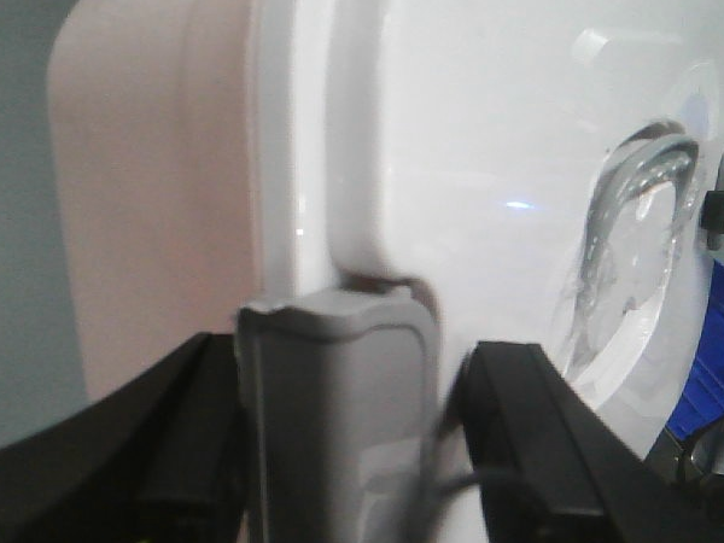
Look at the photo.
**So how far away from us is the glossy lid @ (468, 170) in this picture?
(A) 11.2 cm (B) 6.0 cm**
A

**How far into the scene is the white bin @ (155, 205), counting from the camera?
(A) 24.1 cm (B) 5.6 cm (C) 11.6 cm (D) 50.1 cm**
C

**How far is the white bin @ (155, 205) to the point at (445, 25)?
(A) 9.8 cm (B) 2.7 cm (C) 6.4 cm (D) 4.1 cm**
C

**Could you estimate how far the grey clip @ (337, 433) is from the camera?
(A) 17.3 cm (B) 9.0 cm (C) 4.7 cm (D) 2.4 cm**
B

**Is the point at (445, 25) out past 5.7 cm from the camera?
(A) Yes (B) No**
A

